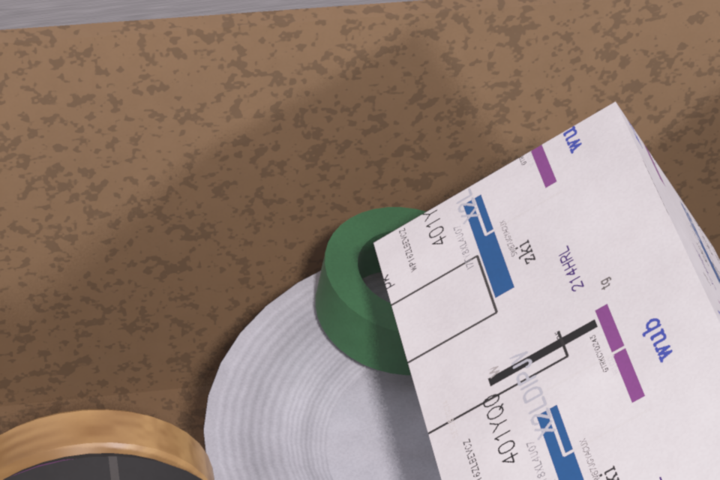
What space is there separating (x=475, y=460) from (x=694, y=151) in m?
0.234

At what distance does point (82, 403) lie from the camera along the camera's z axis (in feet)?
2.336

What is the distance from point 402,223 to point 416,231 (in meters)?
0.070

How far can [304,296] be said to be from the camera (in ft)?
2.026

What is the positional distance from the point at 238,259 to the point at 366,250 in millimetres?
82

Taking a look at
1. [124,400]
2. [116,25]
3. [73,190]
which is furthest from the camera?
[124,400]

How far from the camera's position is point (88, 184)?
64.0cm

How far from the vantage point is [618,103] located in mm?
656

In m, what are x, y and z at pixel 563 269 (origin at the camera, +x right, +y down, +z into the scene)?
(0.052, 0.008, 0.503)

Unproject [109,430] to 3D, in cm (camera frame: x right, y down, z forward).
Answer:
(-6.6, 5.0, 52.3)

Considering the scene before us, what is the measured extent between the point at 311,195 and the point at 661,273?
200 millimetres

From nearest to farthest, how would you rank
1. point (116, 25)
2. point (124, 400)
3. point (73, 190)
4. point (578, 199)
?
1. point (578, 199)
2. point (116, 25)
3. point (73, 190)
4. point (124, 400)

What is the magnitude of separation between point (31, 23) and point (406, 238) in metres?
0.390

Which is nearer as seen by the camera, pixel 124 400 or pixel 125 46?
pixel 125 46

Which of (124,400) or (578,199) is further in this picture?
(124,400)

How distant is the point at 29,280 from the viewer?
2.186 feet

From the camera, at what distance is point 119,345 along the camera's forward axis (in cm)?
69.7

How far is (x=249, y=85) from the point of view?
0.622 metres

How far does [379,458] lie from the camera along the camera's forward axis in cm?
57.9

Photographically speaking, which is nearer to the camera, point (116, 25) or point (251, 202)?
point (116, 25)

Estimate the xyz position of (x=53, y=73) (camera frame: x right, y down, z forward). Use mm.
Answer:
(-94, -51, 605)

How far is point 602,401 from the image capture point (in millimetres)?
468

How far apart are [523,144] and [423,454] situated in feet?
0.428
